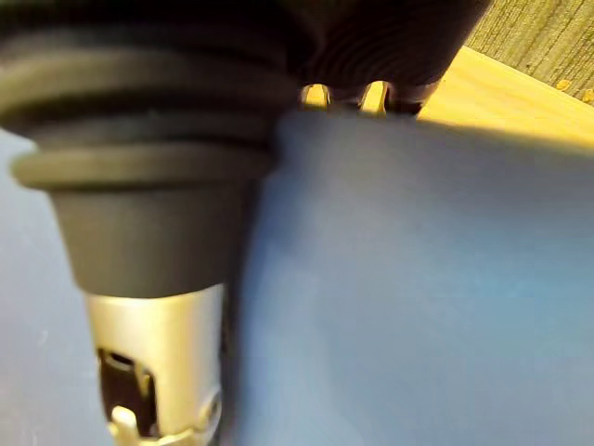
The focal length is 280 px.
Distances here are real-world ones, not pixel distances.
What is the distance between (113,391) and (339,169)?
98 mm

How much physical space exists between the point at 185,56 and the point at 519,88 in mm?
555

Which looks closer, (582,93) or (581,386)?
(581,386)

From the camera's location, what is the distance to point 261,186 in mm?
86

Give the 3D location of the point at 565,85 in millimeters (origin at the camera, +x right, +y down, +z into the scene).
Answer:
(399, -215, 391)

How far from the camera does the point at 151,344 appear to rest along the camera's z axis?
0.071 m

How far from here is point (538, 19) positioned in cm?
37.3

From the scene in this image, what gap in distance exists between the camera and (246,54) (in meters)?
0.064

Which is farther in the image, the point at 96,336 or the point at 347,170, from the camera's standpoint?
the point at 347,170

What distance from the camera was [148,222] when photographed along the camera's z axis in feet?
0.204

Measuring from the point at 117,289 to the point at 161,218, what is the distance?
22mm

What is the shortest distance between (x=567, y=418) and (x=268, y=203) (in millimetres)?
152

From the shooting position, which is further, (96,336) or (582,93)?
(582,93)

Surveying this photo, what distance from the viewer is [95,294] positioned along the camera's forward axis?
0.070m

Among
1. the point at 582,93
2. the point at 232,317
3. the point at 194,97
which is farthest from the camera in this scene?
the point at 582,93

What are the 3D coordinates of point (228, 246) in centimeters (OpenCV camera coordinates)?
(-1.6, 0.3, 7.4)

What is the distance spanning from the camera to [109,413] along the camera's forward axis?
0.077 meters

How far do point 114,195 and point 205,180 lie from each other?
0.019 meters

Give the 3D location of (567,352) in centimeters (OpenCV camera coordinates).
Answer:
(11.5, 4.9, 11.3)

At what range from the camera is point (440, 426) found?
0.116 m

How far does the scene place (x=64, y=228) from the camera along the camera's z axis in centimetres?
6.3

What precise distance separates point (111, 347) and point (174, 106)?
0.062m

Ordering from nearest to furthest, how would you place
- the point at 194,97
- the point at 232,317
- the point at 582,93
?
the point at 194,97
the point at 232,317
the point at 582,93
